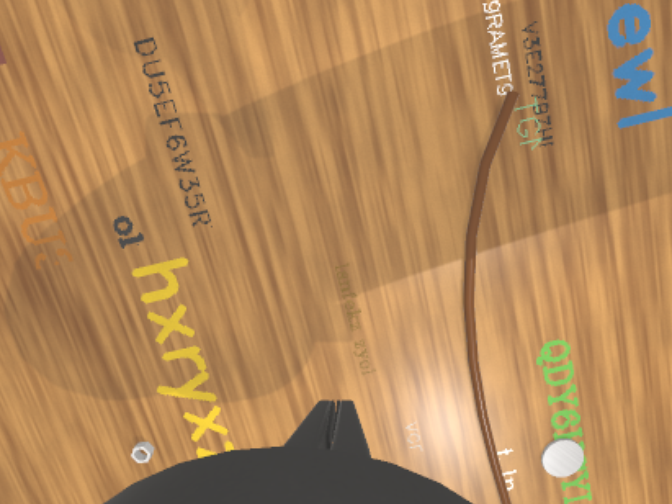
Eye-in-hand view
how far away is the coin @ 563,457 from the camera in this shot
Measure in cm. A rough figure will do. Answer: 22 cm
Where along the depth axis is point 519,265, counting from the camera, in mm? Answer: 205 mm
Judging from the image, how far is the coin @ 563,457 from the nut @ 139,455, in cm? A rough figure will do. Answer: 24 cm
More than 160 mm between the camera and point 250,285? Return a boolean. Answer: True
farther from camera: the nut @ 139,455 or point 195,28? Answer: The nut @ 139,455
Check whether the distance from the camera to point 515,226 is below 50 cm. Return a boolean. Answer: True
